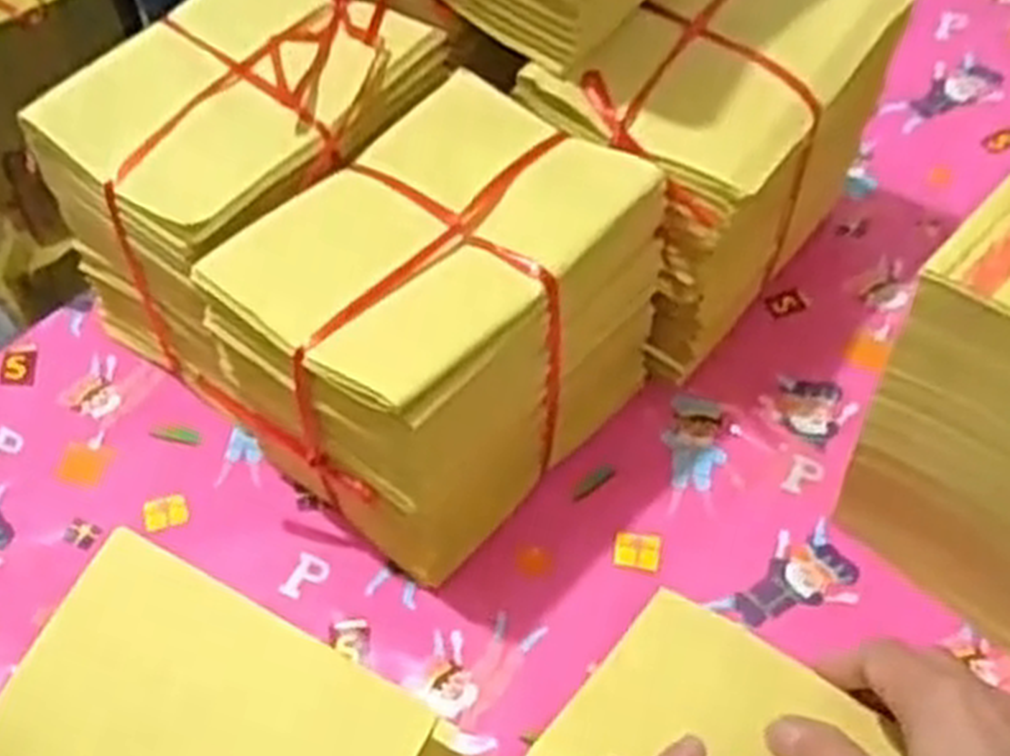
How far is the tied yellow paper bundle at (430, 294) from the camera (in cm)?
55.0
